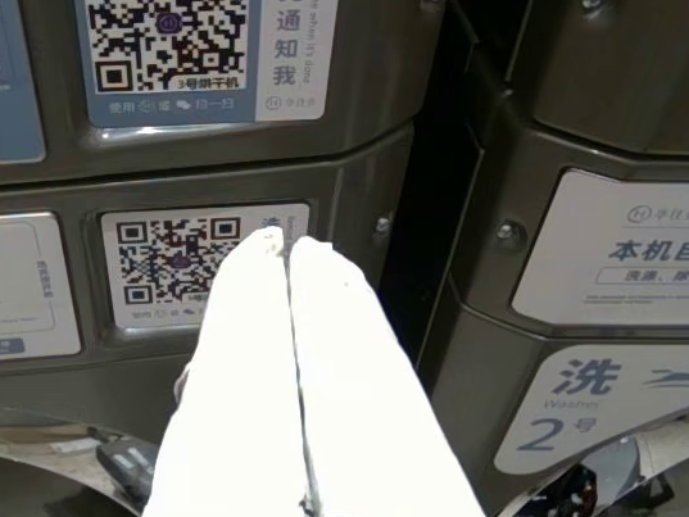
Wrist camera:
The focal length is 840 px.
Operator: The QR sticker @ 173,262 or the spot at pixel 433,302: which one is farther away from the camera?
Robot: The spot at pixel 433,302
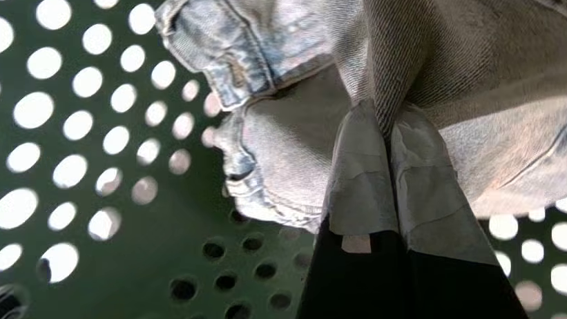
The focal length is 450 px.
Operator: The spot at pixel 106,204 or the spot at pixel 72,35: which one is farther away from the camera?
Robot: The spot at pixel 106,204
